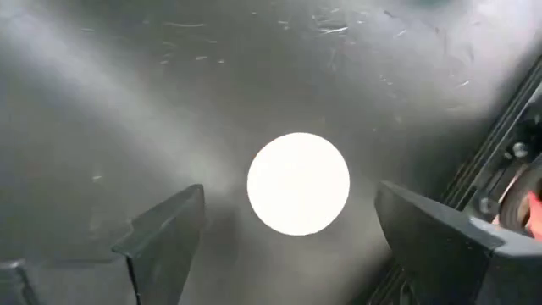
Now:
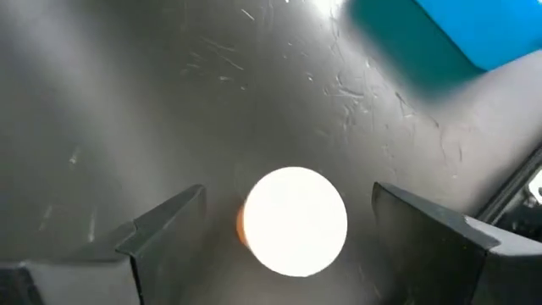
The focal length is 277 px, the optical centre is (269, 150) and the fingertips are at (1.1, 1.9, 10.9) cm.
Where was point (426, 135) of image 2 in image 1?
[426, 47]
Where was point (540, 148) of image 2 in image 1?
out of view
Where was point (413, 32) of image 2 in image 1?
out of view
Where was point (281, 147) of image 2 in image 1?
[274, 111]
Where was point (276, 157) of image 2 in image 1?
[271, 125]
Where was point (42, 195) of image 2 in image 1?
[77, 208]
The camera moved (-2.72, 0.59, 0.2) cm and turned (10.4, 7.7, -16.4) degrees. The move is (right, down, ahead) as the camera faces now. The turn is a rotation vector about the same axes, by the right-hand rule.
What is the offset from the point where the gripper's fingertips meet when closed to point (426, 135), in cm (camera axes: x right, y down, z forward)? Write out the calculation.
Match in image 1: (426, 47)
Lens distortion: small
Without the rotation = (426, 47) rotated by (-10.4, -7.7, 16.4) degrees = (389, 143)
Parallax in x = 389 − 426 = -37 px
Pixels from centre = 389 − 269 = 120 px
Depth = (focal length × move right − pixels from centre × move ahead) / parallax = (277 × (-2.72) − 120 × 0.2) / (-37) = (-753.44 − 24) / (-37) = -777.44 / (-37) = 21.0 cm
Right of the camera = (x − centre x) × depth / focal length = (426 − 269) × 21.0 / 277 = 11.9 cm
Down from the camera = (y − centre y) × depth / focal length = (135 − 150) × 21.0 / 277 = -1.1 cm
From the fingertips = (right, down, depth) − fingertips = (11.9, -1.1, 21.0) − (1.1, 1.9, 10.9) = (10.8, -3.0, 10.1) cm
Is that point where the fingertips would close? no
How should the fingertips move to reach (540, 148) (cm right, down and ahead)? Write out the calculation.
Match in image 1: out of view, so can't triangulate
Depth by eye ≈ 22.6 cm
Right of the camera ≈ 22.5 cm
Down from the camera ≈ -0.1 cm
From the fingertips = (right, down, depth) − fingertips = (22.5, -0.1, 22.6) − (1.1, 1.9, 10.9) = (21.4, -2.0, 11.7) cm
Is that point where the fingertips would close? no
